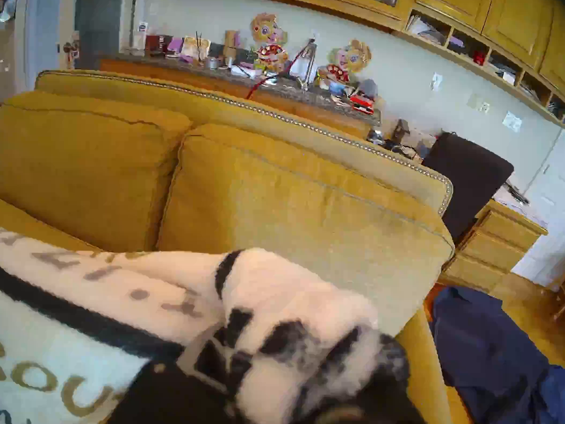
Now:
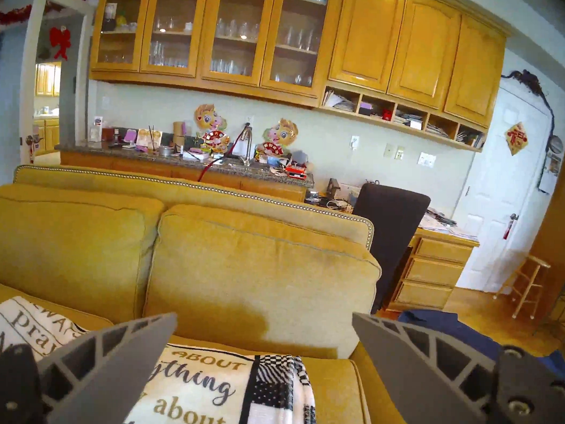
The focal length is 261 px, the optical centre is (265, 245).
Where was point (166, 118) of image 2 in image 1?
[218, 27]
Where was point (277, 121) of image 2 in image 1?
[348, 42]
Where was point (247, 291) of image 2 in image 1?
[278, 248]
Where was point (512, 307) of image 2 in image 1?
[555, 306]
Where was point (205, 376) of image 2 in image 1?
hidden
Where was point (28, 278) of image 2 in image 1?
[34, 197]
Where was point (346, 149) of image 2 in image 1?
[425, 89]
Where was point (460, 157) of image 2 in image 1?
[547, 129]
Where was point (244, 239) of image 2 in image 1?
[285, 180]
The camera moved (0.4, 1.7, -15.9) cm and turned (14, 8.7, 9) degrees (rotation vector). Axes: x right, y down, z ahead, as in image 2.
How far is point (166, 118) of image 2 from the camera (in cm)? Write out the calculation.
Same point in image 1: (218, 27)
Lens distortion: too large to triangulate
Depth by eye: about 208.2 cm
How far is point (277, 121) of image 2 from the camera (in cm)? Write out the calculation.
Same point in image 1: (348, 42)
Lens distortion: too large to triangulate
Depth by eye: about 208.0 cm
